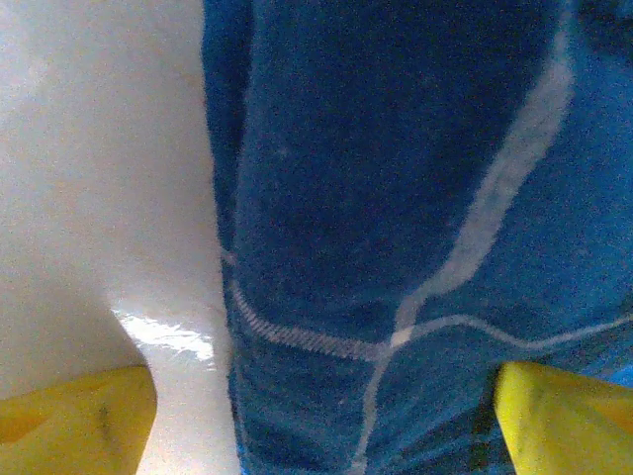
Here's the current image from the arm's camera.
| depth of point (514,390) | 0.085 m. |
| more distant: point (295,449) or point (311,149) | Point (295,449). |
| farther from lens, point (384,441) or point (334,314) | Point (384,441). |
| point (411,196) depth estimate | 0.068 m. |
